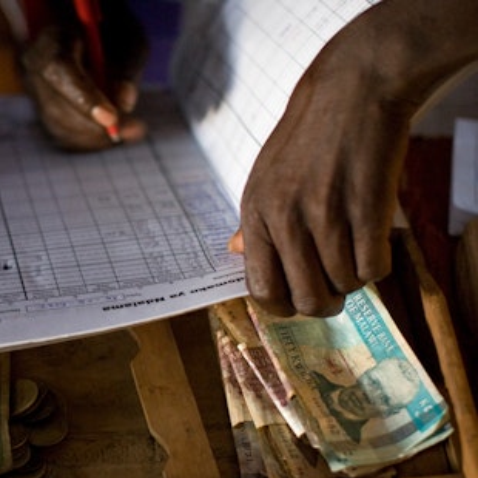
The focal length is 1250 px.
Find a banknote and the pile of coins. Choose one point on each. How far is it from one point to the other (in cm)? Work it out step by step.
Banknote: pixel (356, 383), depth ~ 61.8 cm
Pile of coins: pixel (30, 449), depth ~ 62.3 cm
Offset across the image ~ 16.5 cm
Depth offset = 62.3 - 61.8 = 0.5 cm
Distance = sqrt(offset across the image**2 + depth offset**2) = sqrt(16.5**2 + 0.5**2) = 16.5 cm
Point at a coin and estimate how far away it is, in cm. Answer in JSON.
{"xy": [50, 429], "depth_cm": 63.4}
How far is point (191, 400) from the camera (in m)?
0.65
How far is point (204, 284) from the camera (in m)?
0.64
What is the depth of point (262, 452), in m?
0.61
